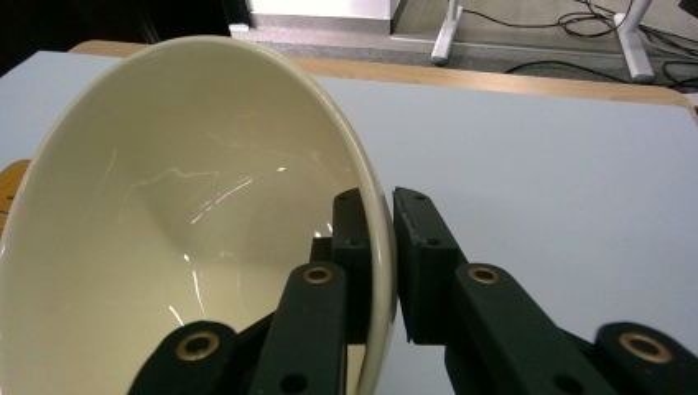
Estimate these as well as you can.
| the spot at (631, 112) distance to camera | 0.322m |
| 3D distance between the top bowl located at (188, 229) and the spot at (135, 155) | 0.044m |
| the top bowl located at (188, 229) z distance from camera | 0.185m |
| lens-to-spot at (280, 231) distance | 0.179m |
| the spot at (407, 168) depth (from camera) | 0.302m |
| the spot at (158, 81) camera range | 0.149m |
